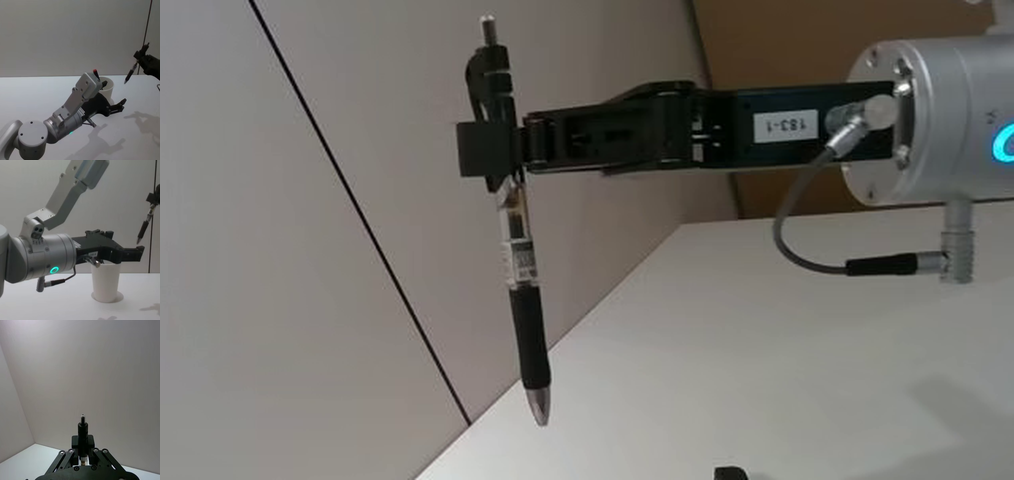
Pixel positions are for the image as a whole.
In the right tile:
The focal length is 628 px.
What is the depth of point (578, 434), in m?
0.53
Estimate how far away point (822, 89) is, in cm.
20.3
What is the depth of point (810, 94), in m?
0.20
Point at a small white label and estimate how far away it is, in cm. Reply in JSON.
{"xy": [780, 123], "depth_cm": 20.4}
